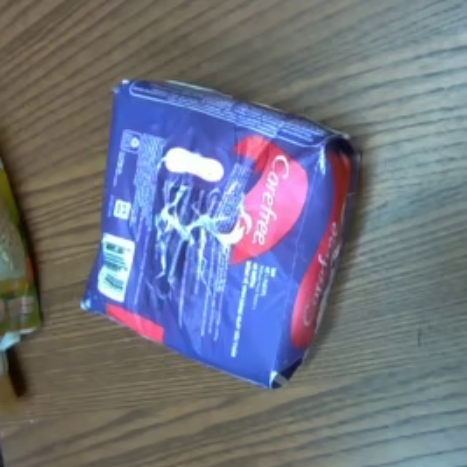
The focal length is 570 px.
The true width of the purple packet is 12.2cm.
